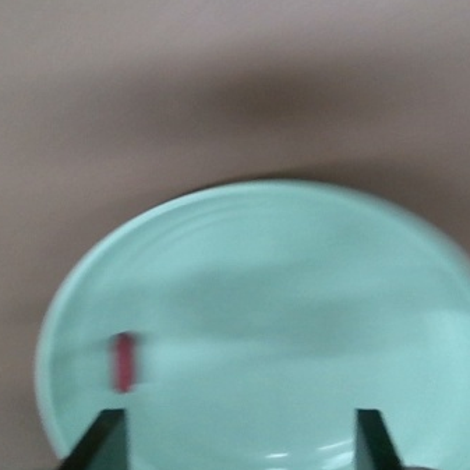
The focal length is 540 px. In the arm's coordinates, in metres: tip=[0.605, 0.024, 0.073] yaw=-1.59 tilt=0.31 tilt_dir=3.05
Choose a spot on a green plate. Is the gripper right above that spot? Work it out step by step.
Green plate: at (285, 306)
Going straight down, the gripper lands at: (254, 304)
Offset right in the picture ≈ 0.013 m
Offset up in the picture ≈ -0.002 m
Picture right, in the arm's axes = (cos(yaw), sin(yaw)) = (cos(-1.59), sin(-1.59)) = (-0.019, -1.000)
Picture up, in the arm's axes = (-sin(yaw), cos(yaw)) = (1.000, -0.019)
Move = offset right × picture right + offset up × picture up = 0.013 × (-0.019, -1.000) + (-0.002) × (1.000, -0.019) = (-0.002, -0.013) m
New position = tip + move = (0.605, 0.024) + (-0.002, -0.013) = (0.603, 0.011) m
Length of the move = √((-0.002)² + (-0.013)²) = 0.013 m
Lined up (within 0.02 m)? 0.013 < 0.02, so yes
